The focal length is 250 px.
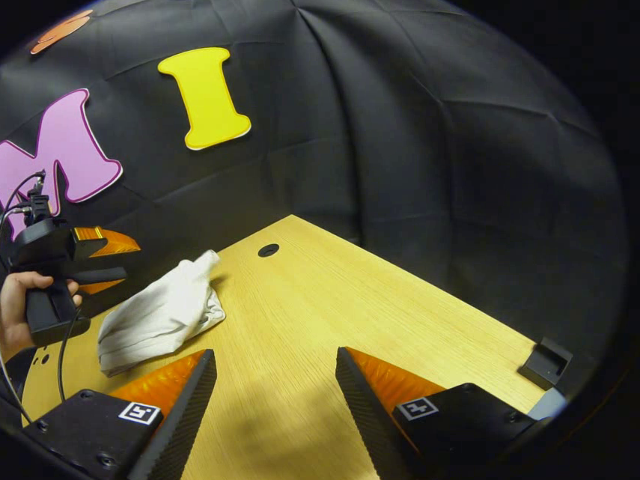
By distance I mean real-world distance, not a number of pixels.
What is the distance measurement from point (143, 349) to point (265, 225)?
49.2cm

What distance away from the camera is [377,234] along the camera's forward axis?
724 mm

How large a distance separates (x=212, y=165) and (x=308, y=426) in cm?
60.7

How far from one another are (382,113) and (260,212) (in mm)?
479

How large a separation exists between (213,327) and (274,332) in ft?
0.41

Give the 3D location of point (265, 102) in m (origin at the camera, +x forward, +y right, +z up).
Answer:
(0.545, -0.127, 0.428)

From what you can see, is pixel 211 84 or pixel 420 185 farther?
pixel 420 185

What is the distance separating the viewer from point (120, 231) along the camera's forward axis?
41.4 centimetres

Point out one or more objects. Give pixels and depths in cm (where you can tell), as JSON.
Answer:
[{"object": "trousers", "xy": [161, 315], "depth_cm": 34.0}, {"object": "table", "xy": [268, 251], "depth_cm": 55.0}, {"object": "small black block", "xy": [546, 364]}]

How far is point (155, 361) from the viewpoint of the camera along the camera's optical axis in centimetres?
29.5

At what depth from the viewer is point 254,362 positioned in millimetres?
278

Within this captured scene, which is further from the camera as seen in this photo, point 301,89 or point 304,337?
point 301,89

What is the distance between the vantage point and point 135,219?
0.43m

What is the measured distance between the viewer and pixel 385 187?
657 mm

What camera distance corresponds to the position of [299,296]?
0.38 m

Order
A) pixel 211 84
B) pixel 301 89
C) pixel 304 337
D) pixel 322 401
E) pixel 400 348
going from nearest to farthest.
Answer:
1. pixel 322 401
2. pixel 400 348
3. pixel 304 337
4. pixel 211 84
5. pixel 301 89

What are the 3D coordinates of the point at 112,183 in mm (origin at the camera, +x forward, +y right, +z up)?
(369, -447, 155)

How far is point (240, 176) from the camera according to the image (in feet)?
1.90
